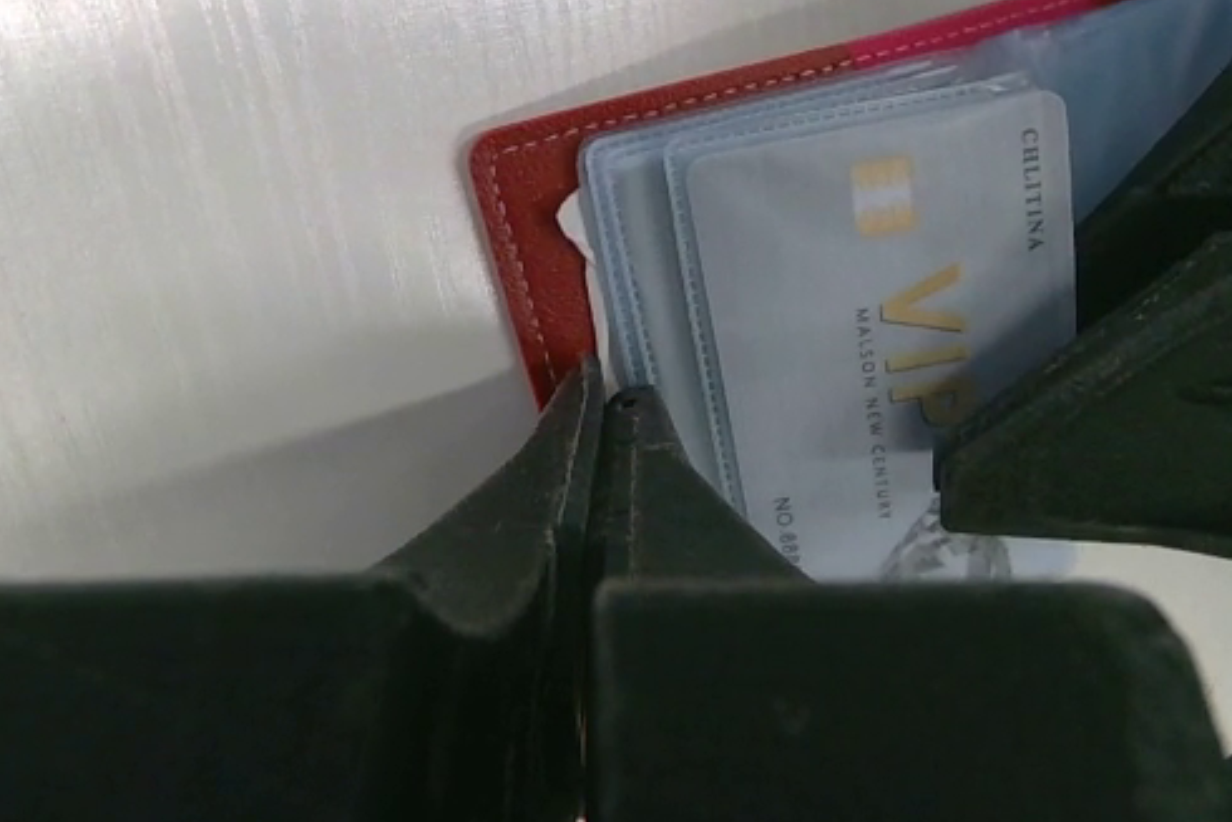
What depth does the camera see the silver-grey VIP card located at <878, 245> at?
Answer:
Roughly 0.141 meters from the viewpoint.
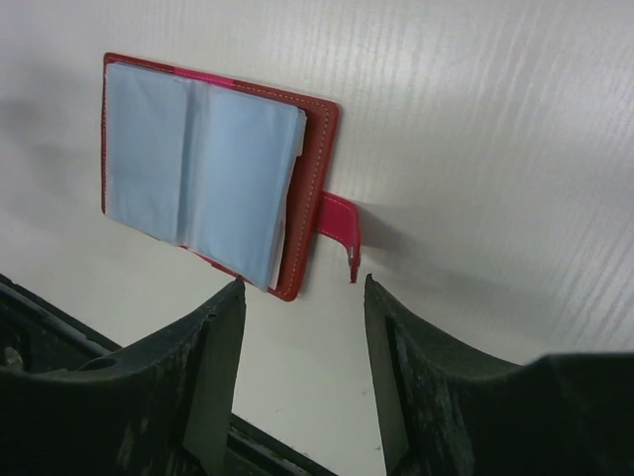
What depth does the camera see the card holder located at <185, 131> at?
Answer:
Roughly 0.209 meters from the viewpoint.
